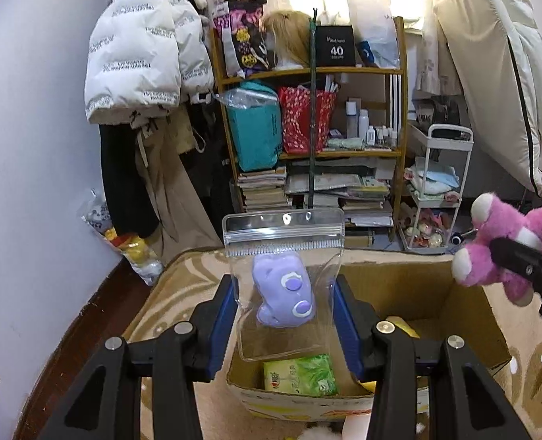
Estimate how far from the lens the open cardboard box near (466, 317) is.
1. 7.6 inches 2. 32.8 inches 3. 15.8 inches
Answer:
1.
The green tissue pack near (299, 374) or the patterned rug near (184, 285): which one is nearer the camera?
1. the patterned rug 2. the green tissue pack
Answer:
2.
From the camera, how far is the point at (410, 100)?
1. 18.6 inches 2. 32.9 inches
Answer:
2.
